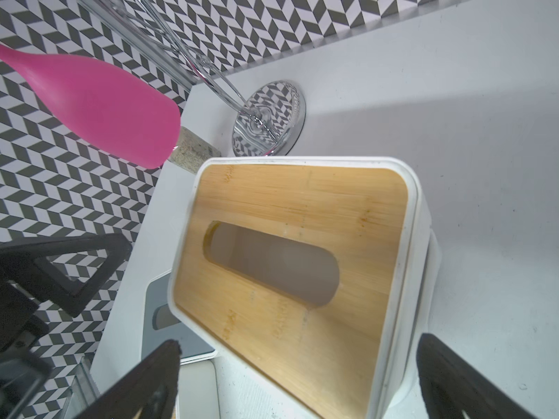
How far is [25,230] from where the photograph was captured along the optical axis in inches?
17.90

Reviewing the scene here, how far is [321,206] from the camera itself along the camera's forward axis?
5.11 inches

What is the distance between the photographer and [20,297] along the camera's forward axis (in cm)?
15.7

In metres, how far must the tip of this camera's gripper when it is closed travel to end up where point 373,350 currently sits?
0.036

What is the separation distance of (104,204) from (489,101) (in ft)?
2.309

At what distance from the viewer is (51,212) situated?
0.481m

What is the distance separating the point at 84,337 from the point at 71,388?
106 millimetres

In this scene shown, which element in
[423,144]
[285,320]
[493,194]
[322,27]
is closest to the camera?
[285,320]

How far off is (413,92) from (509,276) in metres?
0.207

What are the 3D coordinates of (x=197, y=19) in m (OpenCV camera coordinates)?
(-0.158, -0.342, 0.458)

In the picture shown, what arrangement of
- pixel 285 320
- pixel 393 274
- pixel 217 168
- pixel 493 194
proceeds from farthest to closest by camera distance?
pixel 493 194, pixel 217 168, pixel 285 320, pixel 393 274

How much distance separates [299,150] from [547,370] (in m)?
0.311

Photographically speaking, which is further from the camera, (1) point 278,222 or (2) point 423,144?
(2) point 423,144

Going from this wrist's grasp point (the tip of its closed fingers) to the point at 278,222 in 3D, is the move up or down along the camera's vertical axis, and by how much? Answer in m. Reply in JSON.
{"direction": "up", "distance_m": 0.045}

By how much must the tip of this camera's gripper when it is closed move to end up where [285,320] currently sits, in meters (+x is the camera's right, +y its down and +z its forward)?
(0.000, 0.003, 0.033)

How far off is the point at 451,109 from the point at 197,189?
0.903ft

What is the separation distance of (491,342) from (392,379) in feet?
0.495

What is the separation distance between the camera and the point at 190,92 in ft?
2.069

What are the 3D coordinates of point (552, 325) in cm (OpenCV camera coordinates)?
(19.9, 7.9, 17.0)

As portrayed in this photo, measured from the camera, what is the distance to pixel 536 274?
0.183 m

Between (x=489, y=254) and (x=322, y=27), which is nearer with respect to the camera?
(x=489, y=254)

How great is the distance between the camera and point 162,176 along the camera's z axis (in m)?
0.591

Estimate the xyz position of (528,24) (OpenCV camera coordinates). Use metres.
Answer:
(0.251, -0.175, 0.245)

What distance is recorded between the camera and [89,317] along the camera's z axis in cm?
54.2

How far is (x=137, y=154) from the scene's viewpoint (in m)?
0.256

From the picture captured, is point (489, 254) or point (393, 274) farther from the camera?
point (489, 254)

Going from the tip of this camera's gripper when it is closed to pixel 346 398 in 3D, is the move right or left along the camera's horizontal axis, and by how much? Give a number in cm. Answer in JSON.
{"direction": "right", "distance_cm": 2.5}
